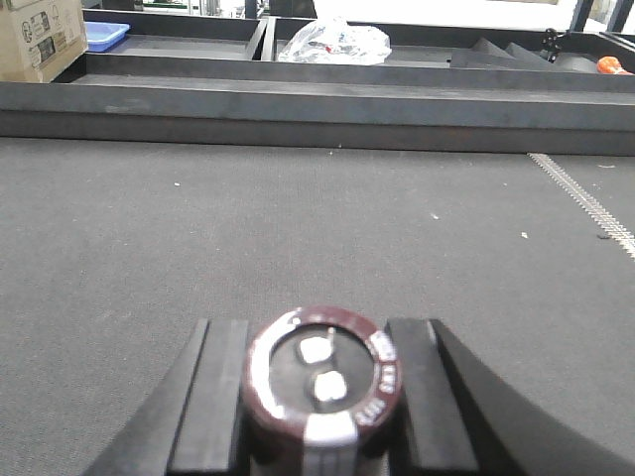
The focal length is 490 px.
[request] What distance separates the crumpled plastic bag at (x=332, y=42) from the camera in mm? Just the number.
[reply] 1335
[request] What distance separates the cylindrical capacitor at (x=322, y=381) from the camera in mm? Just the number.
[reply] 90
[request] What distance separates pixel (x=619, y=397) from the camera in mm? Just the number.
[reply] 381
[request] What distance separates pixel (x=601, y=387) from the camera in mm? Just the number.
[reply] 388
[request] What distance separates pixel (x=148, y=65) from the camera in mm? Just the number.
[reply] 946
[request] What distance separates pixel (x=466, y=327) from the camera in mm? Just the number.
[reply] 434
